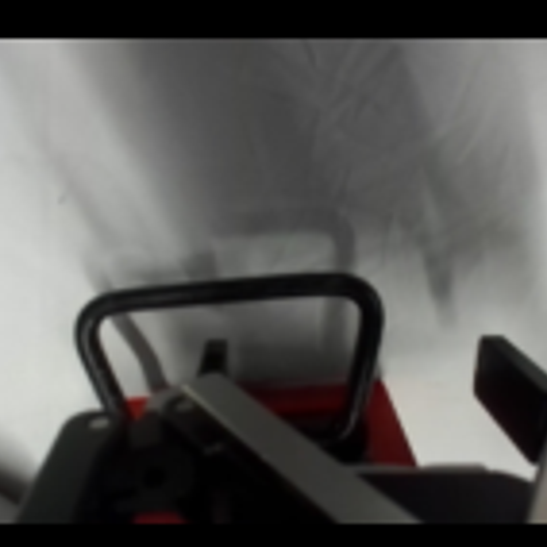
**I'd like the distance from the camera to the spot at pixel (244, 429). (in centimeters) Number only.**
9.2

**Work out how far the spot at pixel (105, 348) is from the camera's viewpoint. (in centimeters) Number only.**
18.9

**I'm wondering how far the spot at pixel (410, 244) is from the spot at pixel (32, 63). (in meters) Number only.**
0.141

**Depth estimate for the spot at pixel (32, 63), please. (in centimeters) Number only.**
14.7

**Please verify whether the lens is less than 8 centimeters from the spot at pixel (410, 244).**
No

